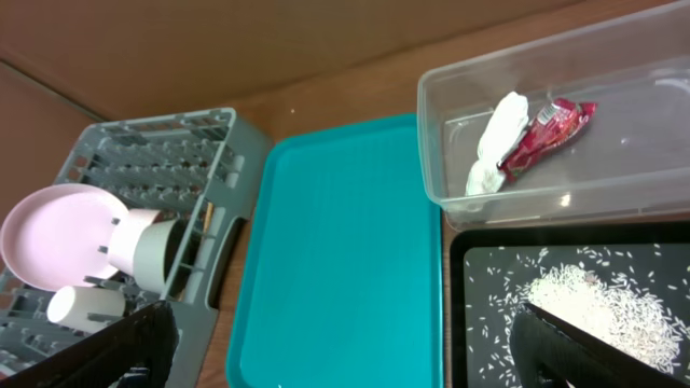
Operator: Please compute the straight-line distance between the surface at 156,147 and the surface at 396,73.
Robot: 527 mm.
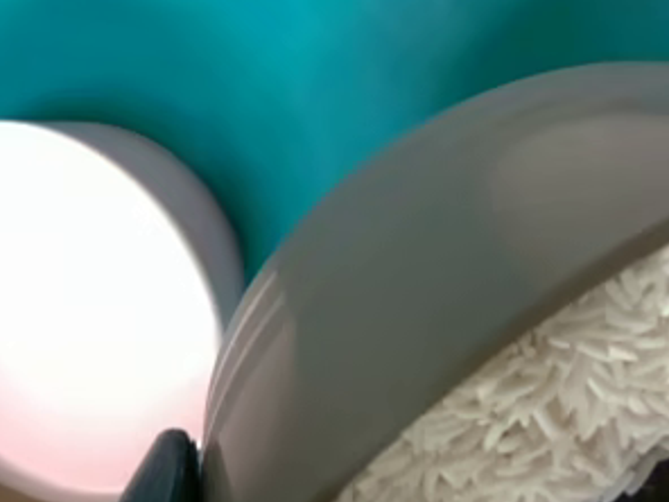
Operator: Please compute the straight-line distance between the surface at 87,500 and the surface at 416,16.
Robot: 176 mm.
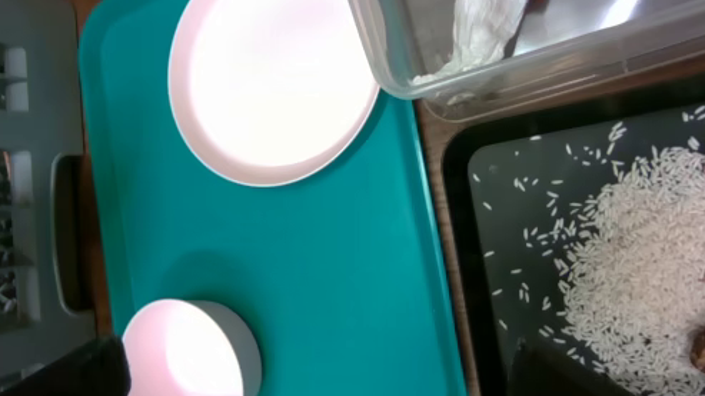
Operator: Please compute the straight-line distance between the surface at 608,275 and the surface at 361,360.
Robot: 171 mm.
